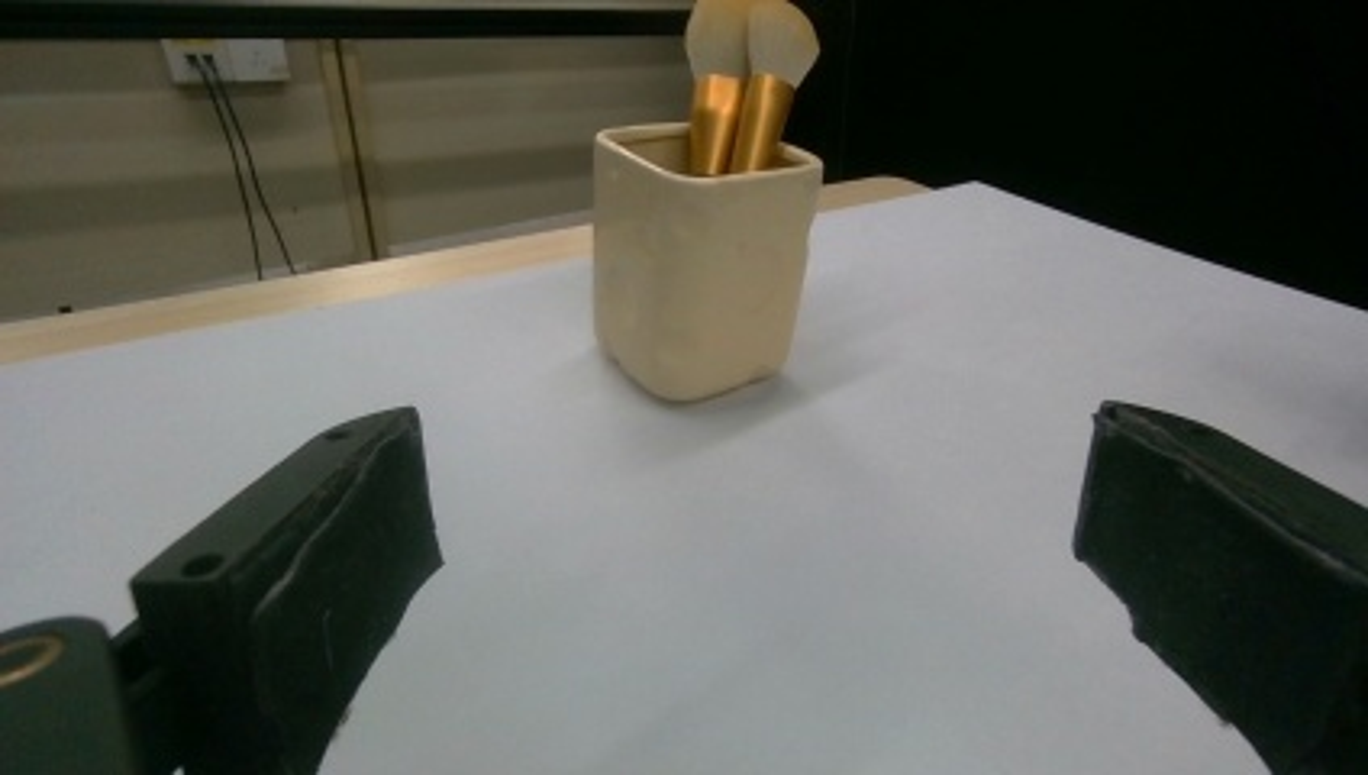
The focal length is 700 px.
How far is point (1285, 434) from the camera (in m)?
0.349
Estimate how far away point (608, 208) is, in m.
0.307
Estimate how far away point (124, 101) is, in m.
1.094
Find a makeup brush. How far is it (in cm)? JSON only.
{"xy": [782, 33], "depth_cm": 30.1}
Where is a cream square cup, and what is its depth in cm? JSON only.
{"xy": [701, 237], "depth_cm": 27.7}
